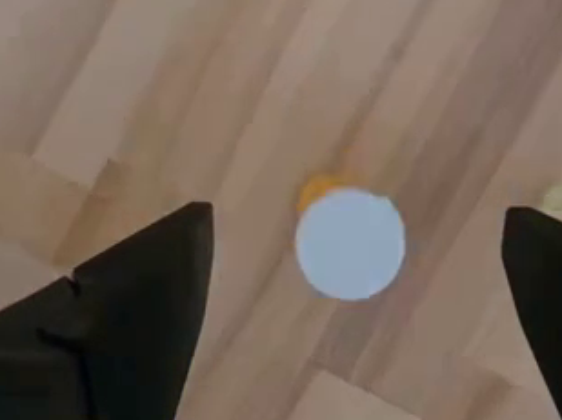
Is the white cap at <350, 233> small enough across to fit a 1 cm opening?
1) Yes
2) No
2)
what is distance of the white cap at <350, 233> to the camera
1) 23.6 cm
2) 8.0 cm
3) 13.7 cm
3)
